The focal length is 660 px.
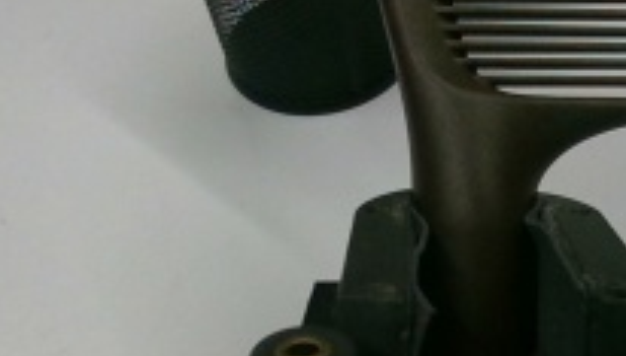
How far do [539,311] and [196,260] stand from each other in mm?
174

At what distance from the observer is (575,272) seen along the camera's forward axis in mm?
68

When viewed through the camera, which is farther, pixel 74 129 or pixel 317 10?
pixel 74 129

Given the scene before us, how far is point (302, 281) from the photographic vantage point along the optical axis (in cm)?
22.6

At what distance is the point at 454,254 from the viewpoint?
81 millimetres

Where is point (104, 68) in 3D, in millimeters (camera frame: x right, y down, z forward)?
(-91, -49, 316)

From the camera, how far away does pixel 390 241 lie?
0.078m

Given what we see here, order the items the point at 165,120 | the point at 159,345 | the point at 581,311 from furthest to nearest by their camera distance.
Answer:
the point at 165,120 → the point at 159,345 → the point at 581,311

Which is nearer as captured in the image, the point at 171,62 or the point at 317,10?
the point at 317,10

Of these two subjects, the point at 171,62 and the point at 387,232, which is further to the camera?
the point at 171,62

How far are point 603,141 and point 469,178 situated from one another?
18.3 centimetres

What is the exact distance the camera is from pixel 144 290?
236 millimetres

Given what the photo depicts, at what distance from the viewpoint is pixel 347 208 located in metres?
0.242

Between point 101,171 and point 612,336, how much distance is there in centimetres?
24.1

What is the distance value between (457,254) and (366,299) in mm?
20

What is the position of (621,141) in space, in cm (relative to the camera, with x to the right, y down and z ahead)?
(11.7, -1.4, 23.7)

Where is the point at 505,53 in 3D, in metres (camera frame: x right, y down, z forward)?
(0.025, -0.016, 0.083)

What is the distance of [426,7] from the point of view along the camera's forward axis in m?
0.084

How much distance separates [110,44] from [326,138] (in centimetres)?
12.5

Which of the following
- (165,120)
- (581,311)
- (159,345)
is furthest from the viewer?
(165,120)

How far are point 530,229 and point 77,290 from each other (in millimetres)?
196

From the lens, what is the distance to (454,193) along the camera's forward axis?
81 mm

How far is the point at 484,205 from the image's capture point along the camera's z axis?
80mm
